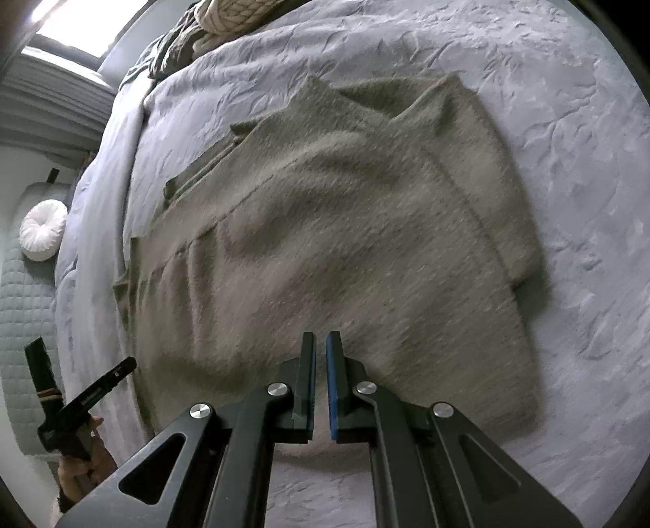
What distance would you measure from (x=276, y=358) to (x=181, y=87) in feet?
1.545

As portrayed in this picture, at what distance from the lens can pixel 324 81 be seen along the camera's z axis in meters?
0.178

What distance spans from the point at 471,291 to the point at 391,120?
128 millimetres

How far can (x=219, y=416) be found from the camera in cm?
6.9

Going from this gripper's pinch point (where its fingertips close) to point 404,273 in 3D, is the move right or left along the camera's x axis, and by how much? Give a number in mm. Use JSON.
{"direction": "right", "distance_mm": 49}

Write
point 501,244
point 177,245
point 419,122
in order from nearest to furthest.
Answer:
1. point 501,244
2. point 419,122
3. point 177,245

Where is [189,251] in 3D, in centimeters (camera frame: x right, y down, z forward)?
(-12.8, -2.3, 22.8)

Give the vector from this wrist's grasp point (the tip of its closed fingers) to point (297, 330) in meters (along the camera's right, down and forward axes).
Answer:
(-0.014, 0.000, 0.033)

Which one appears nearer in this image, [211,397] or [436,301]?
[436,301]

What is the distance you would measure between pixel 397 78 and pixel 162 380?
378 mm

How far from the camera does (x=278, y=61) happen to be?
0.198 metres

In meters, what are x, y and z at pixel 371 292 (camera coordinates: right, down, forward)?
(0.032, 0.010, 0.144)

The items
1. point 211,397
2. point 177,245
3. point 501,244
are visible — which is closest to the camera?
point 501,244

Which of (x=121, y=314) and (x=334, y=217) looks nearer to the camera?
(x=334, y=217)

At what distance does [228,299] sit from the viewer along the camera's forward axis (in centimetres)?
19.5

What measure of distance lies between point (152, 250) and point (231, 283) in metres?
0.166

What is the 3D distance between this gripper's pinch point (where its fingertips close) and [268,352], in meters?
0.058

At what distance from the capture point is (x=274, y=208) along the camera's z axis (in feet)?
0.614

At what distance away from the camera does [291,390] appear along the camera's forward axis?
3.14 inches

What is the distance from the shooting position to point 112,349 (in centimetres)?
29.4

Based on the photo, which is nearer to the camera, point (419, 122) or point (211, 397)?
point (419, 122)

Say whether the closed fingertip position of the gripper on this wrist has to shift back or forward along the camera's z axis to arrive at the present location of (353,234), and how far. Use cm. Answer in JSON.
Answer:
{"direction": "forward", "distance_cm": 2.6}

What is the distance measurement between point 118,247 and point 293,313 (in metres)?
0.375

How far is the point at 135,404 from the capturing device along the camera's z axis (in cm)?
25.4

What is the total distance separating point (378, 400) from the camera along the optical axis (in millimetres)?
71

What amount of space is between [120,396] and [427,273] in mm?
452

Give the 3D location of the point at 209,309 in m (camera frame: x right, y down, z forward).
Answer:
(-0.094, 0.031, 0.204)
